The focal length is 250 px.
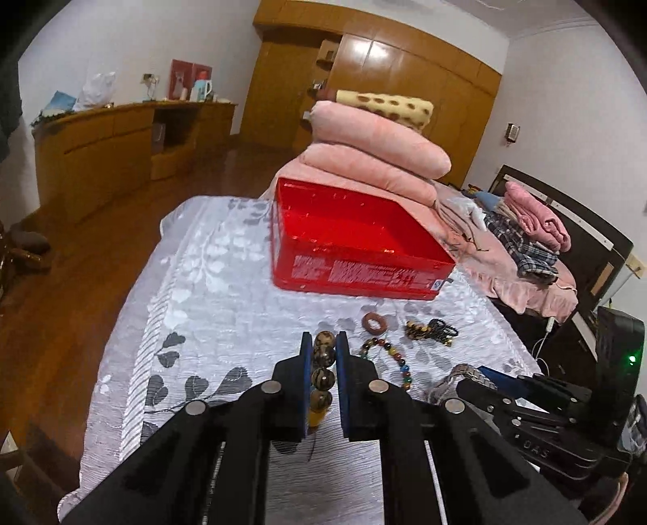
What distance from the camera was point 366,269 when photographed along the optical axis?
28.6cm

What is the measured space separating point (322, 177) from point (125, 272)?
0.932m

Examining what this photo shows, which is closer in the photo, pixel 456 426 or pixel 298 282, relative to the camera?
pixel 456 426

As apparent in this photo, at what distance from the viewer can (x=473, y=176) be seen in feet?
9.226

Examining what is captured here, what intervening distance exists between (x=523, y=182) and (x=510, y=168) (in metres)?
0.348

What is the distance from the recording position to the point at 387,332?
0.895 ft

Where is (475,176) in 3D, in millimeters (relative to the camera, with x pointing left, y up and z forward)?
(-2090, 1360, 2762)

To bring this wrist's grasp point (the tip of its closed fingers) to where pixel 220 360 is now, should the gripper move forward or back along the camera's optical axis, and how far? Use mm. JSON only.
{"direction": "forward", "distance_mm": 58}

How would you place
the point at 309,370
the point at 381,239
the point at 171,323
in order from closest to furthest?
the point at 309,370, the point at 171,323, the point at 381,239

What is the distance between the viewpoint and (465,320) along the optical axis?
332 mm

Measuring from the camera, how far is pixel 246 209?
0.423m

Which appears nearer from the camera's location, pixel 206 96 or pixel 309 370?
pixel 309 370

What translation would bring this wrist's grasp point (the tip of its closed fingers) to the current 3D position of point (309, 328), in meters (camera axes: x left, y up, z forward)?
(0.014, -0.019, 0.118)

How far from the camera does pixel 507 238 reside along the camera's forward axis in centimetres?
101.5

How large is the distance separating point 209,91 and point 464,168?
336.7 cm

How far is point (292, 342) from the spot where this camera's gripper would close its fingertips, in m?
0.105

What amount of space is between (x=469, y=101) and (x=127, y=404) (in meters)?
4.029

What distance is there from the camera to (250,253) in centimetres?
32.2

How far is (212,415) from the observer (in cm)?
6.3

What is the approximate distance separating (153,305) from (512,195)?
1522 mm

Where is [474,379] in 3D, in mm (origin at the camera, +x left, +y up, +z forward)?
(-125, -87, 167)

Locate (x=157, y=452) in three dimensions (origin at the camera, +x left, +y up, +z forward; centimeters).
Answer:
(4.4, -4.7, 4.2)

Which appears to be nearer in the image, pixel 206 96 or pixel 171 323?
pixel 171 323

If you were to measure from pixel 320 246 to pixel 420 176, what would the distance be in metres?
0.970

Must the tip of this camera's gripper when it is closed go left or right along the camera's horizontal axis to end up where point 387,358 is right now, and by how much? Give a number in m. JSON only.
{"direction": "right", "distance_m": 0.066}

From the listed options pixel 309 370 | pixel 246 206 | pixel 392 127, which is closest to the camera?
pixel 309 370

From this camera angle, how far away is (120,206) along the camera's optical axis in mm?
1127
